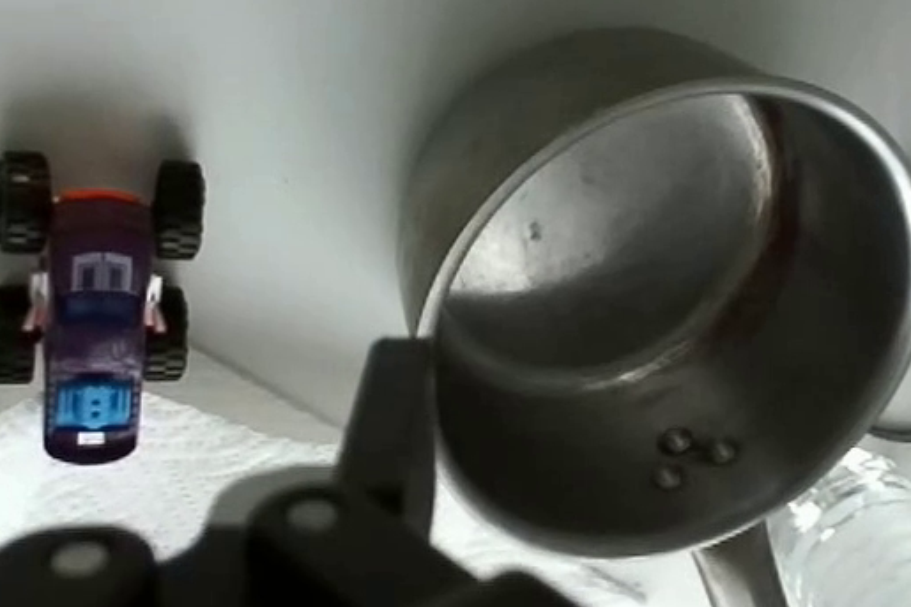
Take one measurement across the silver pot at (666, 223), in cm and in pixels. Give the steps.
Physical size: about 14.9 cm
Edges: (551, 548), (740, 62)
Size in the image = sqrt((740 - 551)^2 + (548 - 62)^2) = 521 px
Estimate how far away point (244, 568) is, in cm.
11.2
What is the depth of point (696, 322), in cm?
44.0
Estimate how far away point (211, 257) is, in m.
0.389
